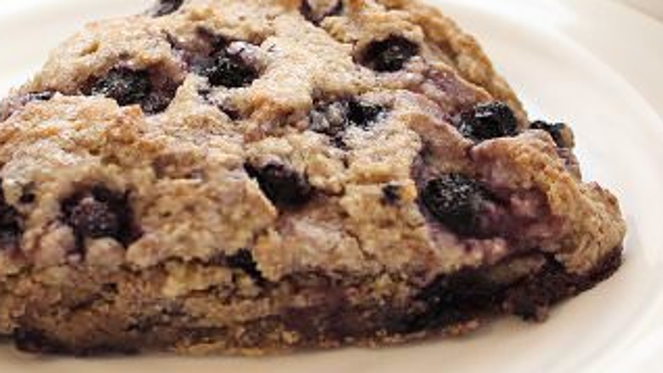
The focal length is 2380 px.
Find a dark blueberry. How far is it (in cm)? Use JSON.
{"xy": [459, 203], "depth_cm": 35.0}
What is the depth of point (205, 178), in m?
0.348
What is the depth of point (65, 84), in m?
0.371
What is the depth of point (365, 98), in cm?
36.4
